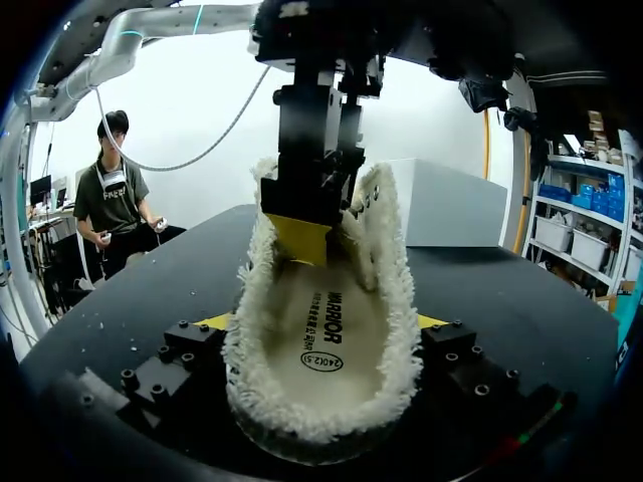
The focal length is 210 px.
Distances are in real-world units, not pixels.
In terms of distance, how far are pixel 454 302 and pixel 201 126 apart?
180.3 cm

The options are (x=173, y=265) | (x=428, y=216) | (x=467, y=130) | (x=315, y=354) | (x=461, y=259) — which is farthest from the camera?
(x=467, y=130)

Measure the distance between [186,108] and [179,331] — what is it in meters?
1.91

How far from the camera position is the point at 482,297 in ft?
0.55

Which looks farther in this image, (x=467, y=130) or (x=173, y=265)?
(x=467, y=130)

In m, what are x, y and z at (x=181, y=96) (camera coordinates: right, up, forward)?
(-1.180, 1.194, 1.166)

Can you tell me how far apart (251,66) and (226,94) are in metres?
0.30

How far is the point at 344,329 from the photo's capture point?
10.1 cm

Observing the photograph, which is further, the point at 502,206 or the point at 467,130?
the point at 467,130

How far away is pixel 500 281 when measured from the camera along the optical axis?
0.20m

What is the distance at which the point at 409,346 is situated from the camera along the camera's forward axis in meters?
0.06

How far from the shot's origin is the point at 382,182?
120 millimetres

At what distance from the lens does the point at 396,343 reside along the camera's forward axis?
0.213 ft

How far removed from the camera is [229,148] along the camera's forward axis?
1351 millimetres

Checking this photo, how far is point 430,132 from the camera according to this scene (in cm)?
130.4

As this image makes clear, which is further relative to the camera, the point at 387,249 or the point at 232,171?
the point at 232,171

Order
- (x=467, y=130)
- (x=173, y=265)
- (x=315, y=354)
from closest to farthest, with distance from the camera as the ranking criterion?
1. (x=315, y=354)
2. (x=173, y=265)
3. (x=467, y=130)

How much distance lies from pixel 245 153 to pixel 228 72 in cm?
73.7

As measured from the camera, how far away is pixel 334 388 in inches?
2.40

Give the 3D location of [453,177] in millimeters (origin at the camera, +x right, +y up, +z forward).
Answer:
(224, 106, 300)

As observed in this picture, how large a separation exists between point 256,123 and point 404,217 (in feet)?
4.61

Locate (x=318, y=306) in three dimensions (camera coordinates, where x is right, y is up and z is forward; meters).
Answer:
(-0.002, -0.040, 0.120)

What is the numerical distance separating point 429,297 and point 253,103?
5.320ft
